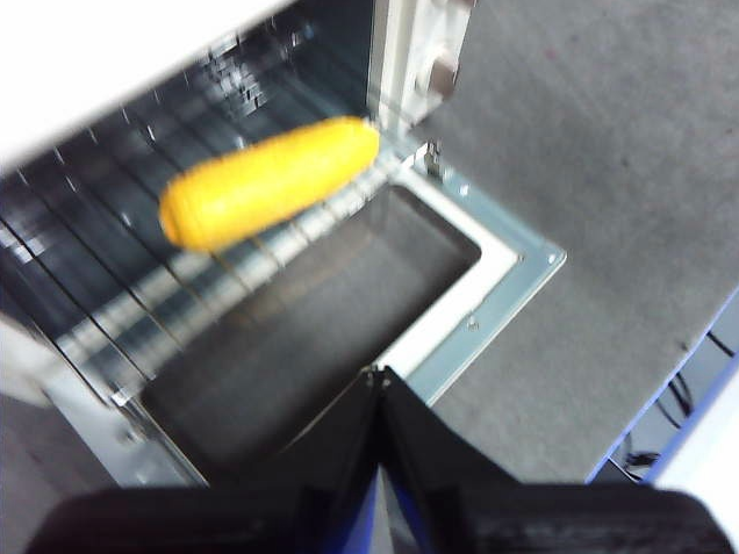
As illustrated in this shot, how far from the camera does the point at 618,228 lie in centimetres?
41.7

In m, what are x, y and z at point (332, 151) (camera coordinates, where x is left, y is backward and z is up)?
(0.021, -0.303, 0.072)

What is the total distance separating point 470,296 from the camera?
0.342 m

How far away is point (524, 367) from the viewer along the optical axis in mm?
365

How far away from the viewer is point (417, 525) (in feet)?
0.256

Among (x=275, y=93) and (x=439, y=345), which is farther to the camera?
(x=275, y=93)

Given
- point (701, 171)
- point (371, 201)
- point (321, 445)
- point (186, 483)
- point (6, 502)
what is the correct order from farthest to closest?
point (701, 171)
point (371, 201)
point (6, 502)
point (186, 483)
point (321, 445)

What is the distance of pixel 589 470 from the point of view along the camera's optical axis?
33.8 cm

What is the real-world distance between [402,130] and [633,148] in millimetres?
205

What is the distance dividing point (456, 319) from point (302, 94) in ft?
0.738

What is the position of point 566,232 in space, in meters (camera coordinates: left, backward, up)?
(-0.155, -0.413, 0.035)

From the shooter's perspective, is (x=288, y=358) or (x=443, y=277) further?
(x=443, y=277)

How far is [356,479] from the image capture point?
0.089 metres

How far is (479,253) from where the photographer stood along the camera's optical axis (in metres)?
0.365

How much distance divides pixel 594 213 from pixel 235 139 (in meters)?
0.288

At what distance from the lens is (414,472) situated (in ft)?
0.266

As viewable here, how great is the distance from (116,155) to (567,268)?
341 millimetres

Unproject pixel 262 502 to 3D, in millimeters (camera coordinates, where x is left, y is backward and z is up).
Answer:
(11, -55, -23)

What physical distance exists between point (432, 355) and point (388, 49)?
0.188 m

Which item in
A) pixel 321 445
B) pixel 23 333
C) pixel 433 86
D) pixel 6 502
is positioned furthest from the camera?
pixel 433 86

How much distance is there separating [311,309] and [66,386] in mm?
154

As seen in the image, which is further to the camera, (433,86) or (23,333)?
(433,86)

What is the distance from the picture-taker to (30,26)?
0.193 metres
